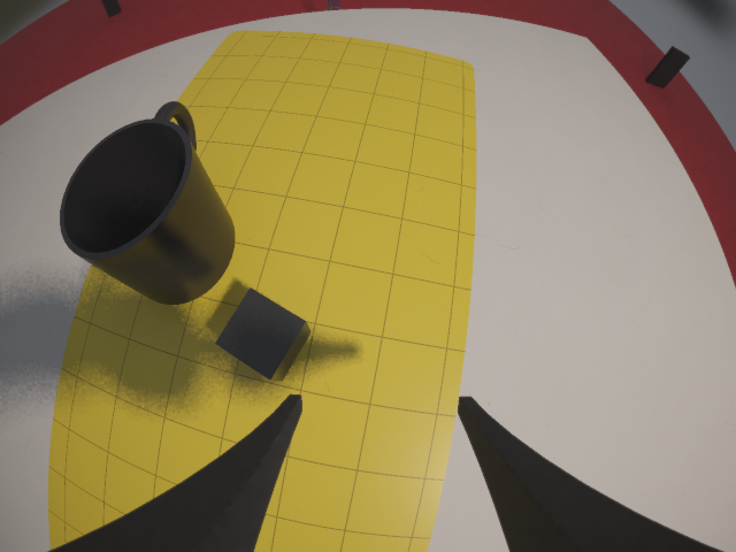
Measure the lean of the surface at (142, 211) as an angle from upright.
0 deg

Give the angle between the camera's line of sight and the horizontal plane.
70 deg

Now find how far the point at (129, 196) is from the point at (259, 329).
0.122 m

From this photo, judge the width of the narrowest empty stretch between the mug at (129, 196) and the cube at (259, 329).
0.032 m

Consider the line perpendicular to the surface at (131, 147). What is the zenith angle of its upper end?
90 deg

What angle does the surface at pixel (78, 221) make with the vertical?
0 deg

